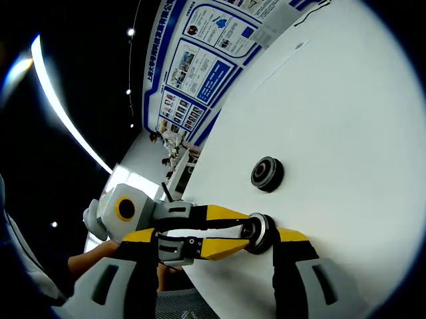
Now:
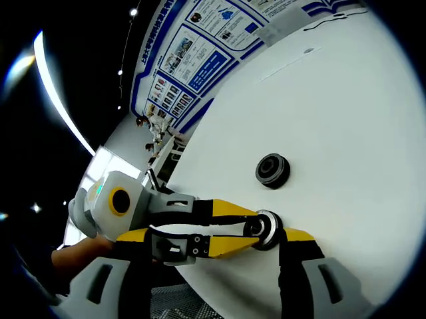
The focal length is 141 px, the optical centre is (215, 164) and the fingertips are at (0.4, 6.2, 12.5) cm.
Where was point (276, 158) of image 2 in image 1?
[268, 161]
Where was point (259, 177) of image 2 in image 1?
[253, 181]
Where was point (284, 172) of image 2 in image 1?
[276, 174]
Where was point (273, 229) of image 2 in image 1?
[263, 231]
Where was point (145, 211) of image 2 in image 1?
[150, 217]
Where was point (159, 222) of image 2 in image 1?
[164, 228]
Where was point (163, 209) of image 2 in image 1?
[165, 216]
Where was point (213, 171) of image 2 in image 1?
[218, 179]
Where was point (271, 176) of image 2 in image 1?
[264, 179]
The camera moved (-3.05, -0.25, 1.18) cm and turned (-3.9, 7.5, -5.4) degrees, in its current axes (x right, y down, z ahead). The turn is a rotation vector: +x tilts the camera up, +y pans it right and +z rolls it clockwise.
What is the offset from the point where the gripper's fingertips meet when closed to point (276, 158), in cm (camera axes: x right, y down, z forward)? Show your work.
In image 1: (268, 161)
Lens distortion: small
Without the rotation = (268, 161) rotated by (3.9, -7.5, 5.4) degrees = (248, 156)
Parallax in x = 248 - 276 = -28 px
Pixels from centre = 248 - 215 = 33 px
Depth = (focal length · move right - pixels from centre · move ahead) / parallax = (141 · (-3.05) - 33 · 1.18) / (-28) = (-430.05 - 38.94) / (-28) = -468.99 / (-28) = 16.7 cm
Right of the camera ≈ 7.8 cm
Down from the camera ≈ -0.8 cm
From the fingertips = (right, down, depth) - fingertips = (7.8, -0.8, 16.7) - (0.4, 6.2, 12.5) = (7.4, -7.0, 4.2) cm
Would the fingertips close on that exact spot? no
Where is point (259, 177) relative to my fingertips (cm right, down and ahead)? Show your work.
In image 1: (253, 181)
Lens distortion: small
Without the rotation = (253, 181) rotated by (3.9, -7.5, 5.4) degrees = (232, 174)
Parallax in x = 232 - 259 = -27 px
Pixels from centre = 232 - 215 = 17 px
Depth = (focal length · move right - pixels from centre · move ahead) / parallax = (141 · (-3.05) - 17 · 1.18) / (-27) = (-430.05 - 20.06) / (-27) = -450.11 / (-27) = 16.7 cm
Right of the camera ≈ 5.4 cm
Down from the camera ≈ 1.6 cm
From the fingertips = (right, down, depth) - fingertips = (5.4, 1.6, 16.7) - (0.4, 6.2, 12.5) = (5.0, -4.6, 4.2) cm
Would the fingertips close on that exact spot? no
